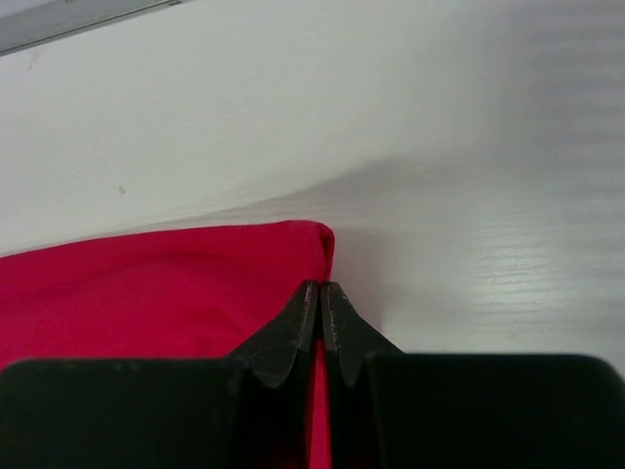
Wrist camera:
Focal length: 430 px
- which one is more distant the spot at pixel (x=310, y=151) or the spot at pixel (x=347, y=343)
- The farther one is the spot at pixel (x=310, y=151).
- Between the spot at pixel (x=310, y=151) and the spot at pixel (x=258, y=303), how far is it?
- About 7.3 centimeters, straight-line.
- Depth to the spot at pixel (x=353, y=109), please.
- It's about 18.9 centimeters away.
